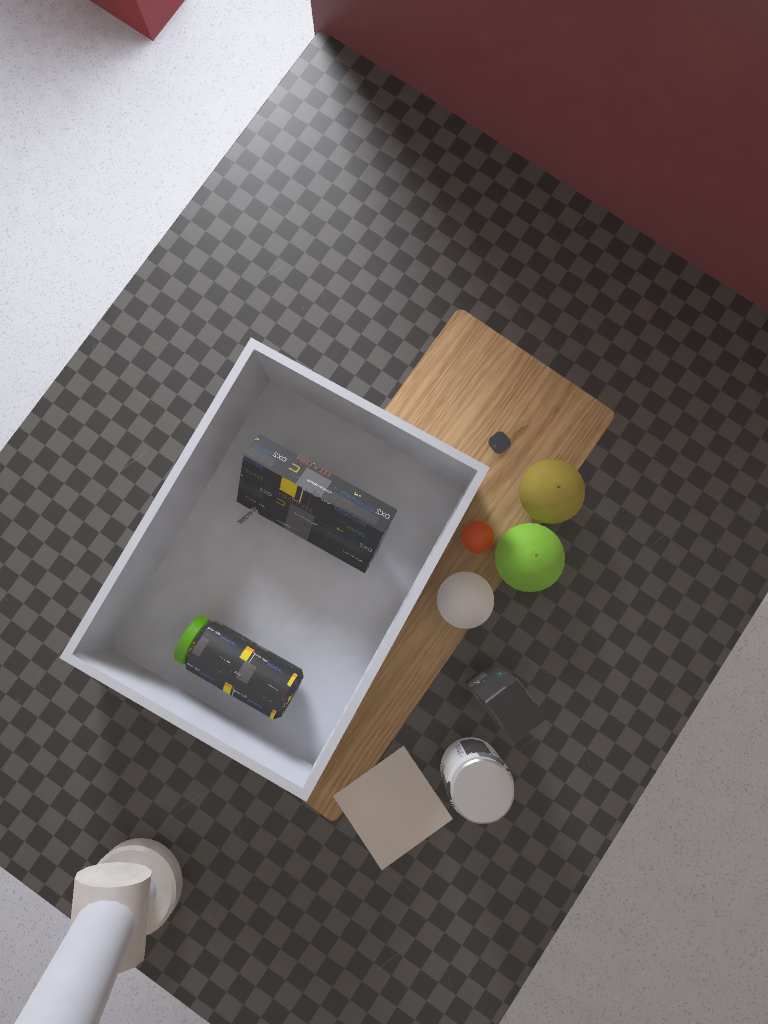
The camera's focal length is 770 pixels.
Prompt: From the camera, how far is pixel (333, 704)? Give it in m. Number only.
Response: 0.924

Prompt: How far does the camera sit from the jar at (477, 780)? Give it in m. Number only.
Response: 0.799

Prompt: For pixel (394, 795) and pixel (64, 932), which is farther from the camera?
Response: pixel (64, 932)

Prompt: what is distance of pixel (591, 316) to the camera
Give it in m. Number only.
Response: 0.986

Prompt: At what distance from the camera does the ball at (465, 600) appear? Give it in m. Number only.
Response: 0.875

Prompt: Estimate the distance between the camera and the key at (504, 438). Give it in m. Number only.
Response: 0.962

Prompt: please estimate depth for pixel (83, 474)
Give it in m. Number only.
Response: 0.962

